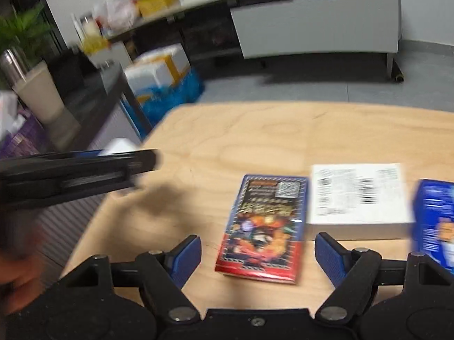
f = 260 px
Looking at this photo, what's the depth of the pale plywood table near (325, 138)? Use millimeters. 268 millimeters
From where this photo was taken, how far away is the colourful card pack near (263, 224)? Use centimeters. 19.3 centimeters
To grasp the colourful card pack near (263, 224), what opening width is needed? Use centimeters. 6.1 centimeters
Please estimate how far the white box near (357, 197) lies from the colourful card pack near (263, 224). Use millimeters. 74 millimeters
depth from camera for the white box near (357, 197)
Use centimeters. 18.2 centimeters
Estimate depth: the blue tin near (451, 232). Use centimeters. 13.6 centimeters
